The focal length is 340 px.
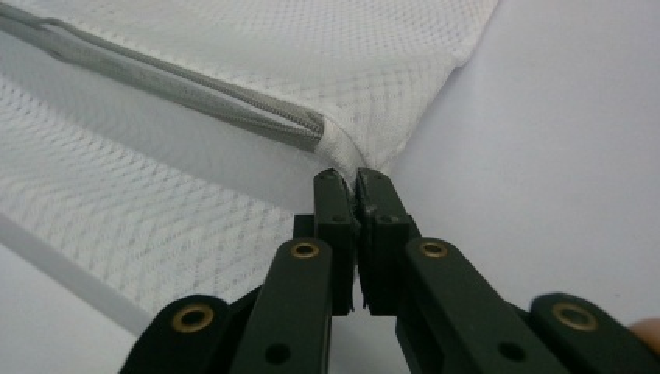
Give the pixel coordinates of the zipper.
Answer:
(179,83)

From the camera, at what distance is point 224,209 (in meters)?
0.139

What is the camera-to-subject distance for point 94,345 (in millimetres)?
124

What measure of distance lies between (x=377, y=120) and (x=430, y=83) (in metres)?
0.069

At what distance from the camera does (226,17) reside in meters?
0.239

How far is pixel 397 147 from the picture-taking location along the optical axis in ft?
0.485

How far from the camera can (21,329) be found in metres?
0.130

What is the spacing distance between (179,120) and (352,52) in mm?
110

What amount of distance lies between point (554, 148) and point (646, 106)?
71mm

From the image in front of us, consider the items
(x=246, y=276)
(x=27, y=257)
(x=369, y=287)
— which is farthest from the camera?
(x=27, y=257)

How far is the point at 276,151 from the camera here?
0.498 feet

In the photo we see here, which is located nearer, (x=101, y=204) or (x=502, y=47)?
(x=101, y=204)

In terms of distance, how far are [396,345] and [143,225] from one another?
108 millimetres

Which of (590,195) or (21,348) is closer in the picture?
(21,348)

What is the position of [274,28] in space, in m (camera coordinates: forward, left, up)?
(0.230, 0.037, 0.109)

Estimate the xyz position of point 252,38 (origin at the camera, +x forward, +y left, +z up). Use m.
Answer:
(0.221, 0.050, 0.098)

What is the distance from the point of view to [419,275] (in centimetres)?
6.2

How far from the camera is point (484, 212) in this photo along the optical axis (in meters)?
0.154
